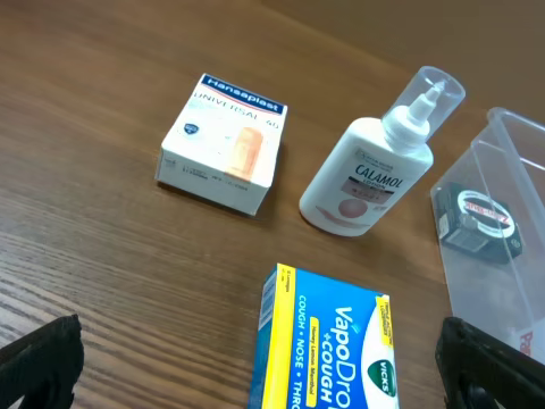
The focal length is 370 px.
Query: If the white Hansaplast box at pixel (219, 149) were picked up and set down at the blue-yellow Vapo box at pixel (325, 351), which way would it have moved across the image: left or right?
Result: right
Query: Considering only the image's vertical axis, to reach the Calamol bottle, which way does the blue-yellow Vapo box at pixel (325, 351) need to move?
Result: up
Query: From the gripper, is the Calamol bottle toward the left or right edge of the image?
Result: right
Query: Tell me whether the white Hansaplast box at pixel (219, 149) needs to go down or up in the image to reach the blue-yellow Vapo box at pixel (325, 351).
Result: down
